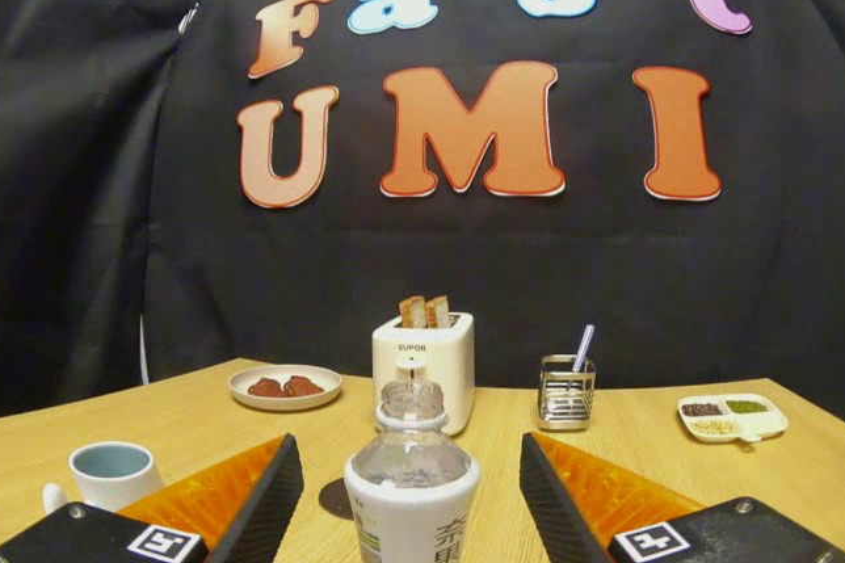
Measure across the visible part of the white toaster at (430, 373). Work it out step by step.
Physical size ≈ 12.2 cm
Endpoints: (373, 373), (473, 373)
Size in the image = 473 - 373 = 100 px
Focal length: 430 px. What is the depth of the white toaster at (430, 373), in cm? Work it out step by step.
Depth = focal length * physical size / size in the image = 430 * 12.2 / 100 = 52.5 cm
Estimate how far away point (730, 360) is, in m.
0.590
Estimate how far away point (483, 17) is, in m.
0.746
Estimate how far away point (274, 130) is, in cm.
92.1
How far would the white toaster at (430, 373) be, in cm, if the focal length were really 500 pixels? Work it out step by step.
Depth = focal length * physical size / size in the image = 500 * 12.2 / 100 = 61.0 cm
